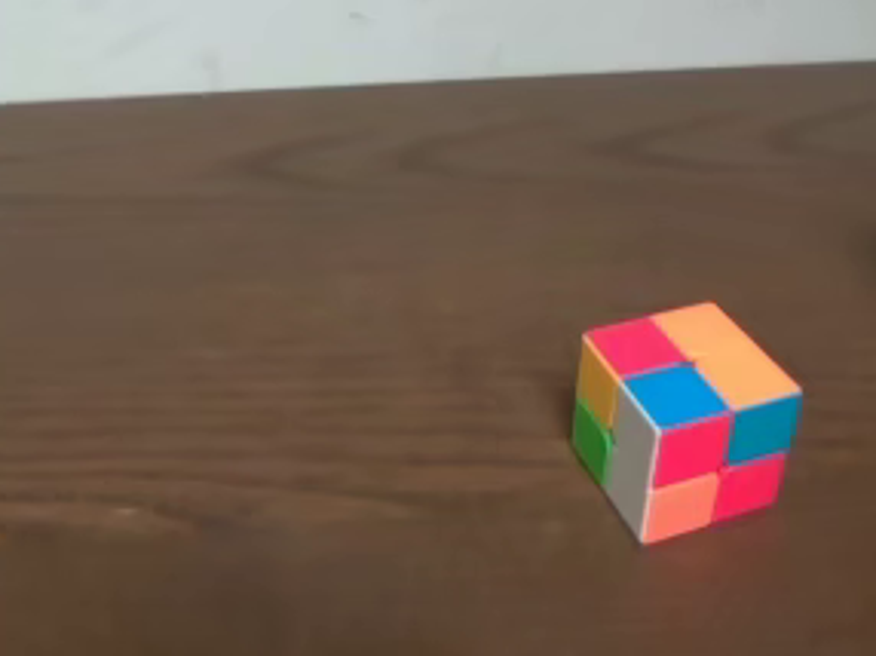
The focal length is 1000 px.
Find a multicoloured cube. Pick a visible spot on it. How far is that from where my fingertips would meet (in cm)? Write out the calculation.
Where the fingertips would meet: at (396, 605), depth ≈ 9.5 cm
Multicoloured cube: at (687, 403), depth ≈ 29.1 cm
Forward = object depth - fingertip depth = 29.1 - 9.5 = 19.6 cm
Right of the fingertips ≈ 8.3 cm
Down from the fingertips ≈ 1.0 cm
Distance = sqrt(forward^2 + right^2 + down^2) = sqrt(19.6^2 + 8.3^2 + 1.0^2) = 21.3 cm
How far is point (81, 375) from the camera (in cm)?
38.7
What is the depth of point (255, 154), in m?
0.540
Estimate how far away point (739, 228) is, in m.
0.469
